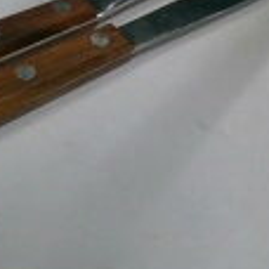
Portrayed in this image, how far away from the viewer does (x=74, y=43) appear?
168 millimetres

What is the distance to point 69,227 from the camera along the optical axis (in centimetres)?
13.7

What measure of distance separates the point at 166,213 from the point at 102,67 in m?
0.06

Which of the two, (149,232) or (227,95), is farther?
(227,95)

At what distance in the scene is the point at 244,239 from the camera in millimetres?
137

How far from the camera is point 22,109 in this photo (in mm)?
157

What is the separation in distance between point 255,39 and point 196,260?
9.5 cm

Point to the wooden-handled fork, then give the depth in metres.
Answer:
(17, 41), 0.169 metres

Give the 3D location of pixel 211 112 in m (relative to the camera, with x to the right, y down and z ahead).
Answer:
(0.025, -0.007, 0.166)

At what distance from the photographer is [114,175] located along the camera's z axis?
149 mm

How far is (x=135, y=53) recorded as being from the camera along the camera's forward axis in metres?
0.18

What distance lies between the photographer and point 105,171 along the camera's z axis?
14.9 cm

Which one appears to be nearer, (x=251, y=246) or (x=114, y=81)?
(x=251, y=246)

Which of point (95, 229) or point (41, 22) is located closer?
point (95, 229)

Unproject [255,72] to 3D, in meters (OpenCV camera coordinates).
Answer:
(0.043, -0.022, 0.180)

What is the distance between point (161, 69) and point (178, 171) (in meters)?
0.04

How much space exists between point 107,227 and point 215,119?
0.05 meters

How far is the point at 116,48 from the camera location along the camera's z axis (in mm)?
170
